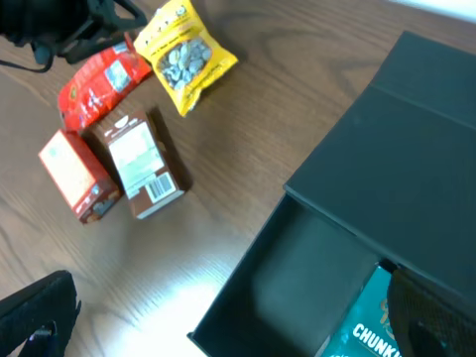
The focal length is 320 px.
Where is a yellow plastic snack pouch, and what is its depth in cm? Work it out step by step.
Position in the image: (188, 59)
Edge pixels: (157, 74), (207, 32)
Size in the image = sqrt((207 - 157)^2 + (74 - 32)^2) = 65 px
Actual size ≈ 9.6 cm
Depth = focal length * actual size / size in the image = 320 * 9.6 / 65 = 47.3 cm
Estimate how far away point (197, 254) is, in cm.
42.6
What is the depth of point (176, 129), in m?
0.476
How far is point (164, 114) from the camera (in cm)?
48.8
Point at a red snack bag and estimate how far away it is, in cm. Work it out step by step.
Position in the image: (114, 70)
Edge pixels: (63, 119), (135, 51)
Size in the image = sqrt((135 - 63)^2 + (119 - 51)^2) = 99 px
Actual size ≈ 16.6 cm
Depth = focal length * actual size / size in the image = 320 * 16.6 / 99 = 53.7 cm
